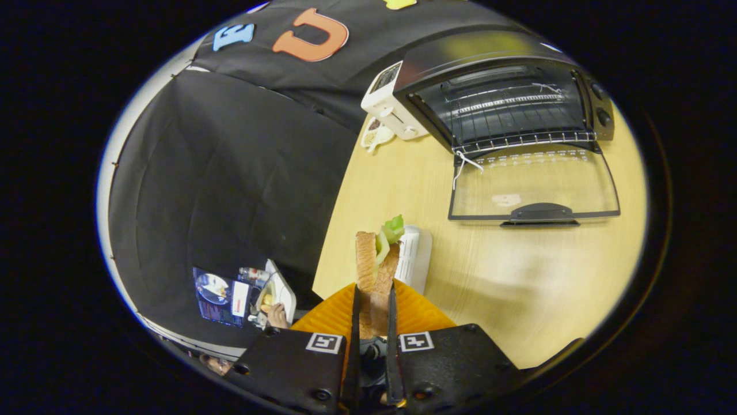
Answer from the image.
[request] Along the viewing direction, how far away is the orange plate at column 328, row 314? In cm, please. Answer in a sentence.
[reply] The photo places the orange plate at column 328, row 314 at a depth of 9.4 centimeters.
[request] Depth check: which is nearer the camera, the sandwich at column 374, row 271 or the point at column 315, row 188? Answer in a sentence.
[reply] Depth-wise, of the sandwich at column 374, row 271 and the point at column 315, row 188, the nearer is the sandwich at column 374, row 271.
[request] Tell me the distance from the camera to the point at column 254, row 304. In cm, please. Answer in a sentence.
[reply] Measured from the camera, the point at column 254, row 304 is 67.2 centimeters away.
